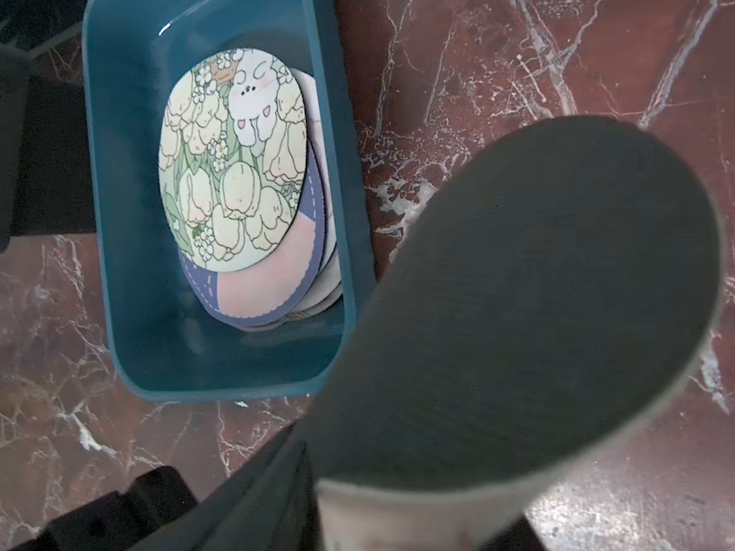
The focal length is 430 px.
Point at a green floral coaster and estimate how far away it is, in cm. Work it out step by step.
Location: (232, 145)
Opposite edges: (232, 50), (232, 271)
Apparent span = 271 − 50 = 221 px
Physical span ≈ 17.7 cm
Depth = focal length × physical span ÷ apparent span = 430 × 17.7 ÷ 221 = 34.4 cm
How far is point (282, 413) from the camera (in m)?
0.376
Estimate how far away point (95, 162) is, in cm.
38.1
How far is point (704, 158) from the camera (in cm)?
24.9
